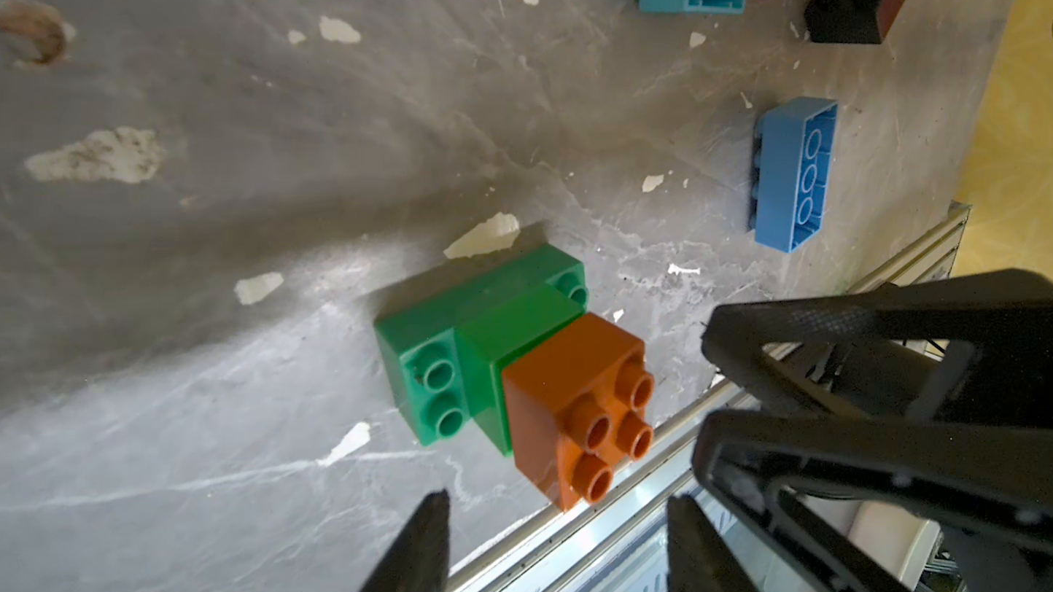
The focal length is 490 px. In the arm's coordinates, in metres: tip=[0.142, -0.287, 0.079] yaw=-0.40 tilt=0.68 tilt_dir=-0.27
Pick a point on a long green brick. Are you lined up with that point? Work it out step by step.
Long green brick: pixel (418, 345)
Where the gripper would land if lowered straight down: (437, 391)
Error right in the picture ≈ -0.002 m
Error up in the picture ≈ 0.012 m
Picture right, in the arm's axes = (cos(yaw), sin(yaw)) = (cos(-0.40), sin(-0.40)) = (0.921, -0.389)
Picture up, in the arm's axes = (-sin(yaw), cos(yaw)) = (0.389, 0.921)
Move = error right · picture right + error up · picture up = -0.002 · (0.921, -0.389) + 0.012 · (0.389, 0.921) = (0.003, 0.012) m
Target = tip + move = (0.142, -0.287) + (0.003, 0.012) = (0.145, -0.275) m
Distance to move = √(0.003² + 0.012²) = 0.012 m
Lined up (within 0.02 m)? 0.012 < 0.02, so yes
